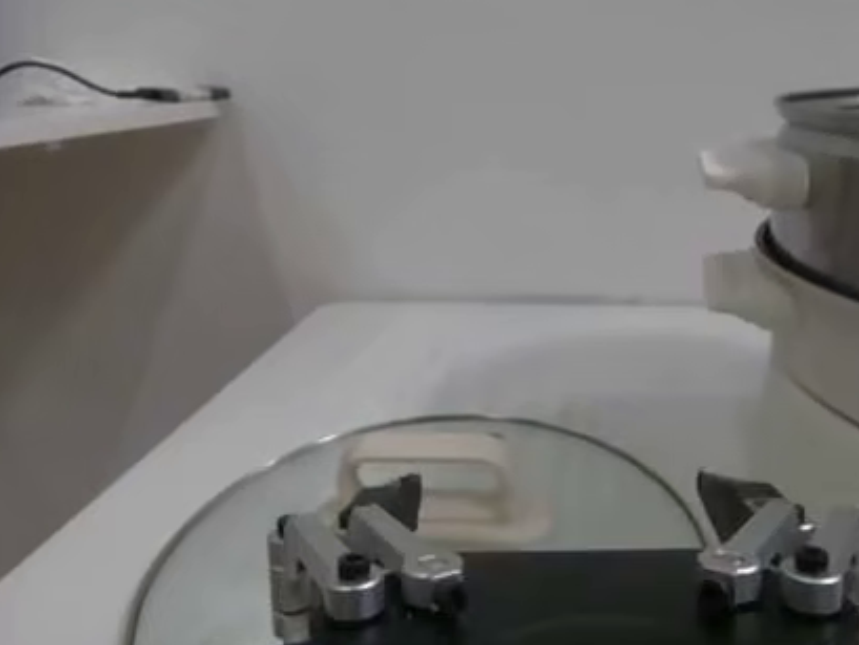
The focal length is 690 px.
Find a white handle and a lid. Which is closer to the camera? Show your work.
White handle: pixel (750, 169), depth: about 31.2 cm
Lid: pixel (576, 498), depth: about 39.9 cm
Depths: 31.2 < 39.9
Closer: white handle
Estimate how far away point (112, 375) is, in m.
0.813
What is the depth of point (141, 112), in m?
0.580
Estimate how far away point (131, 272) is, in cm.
76.2
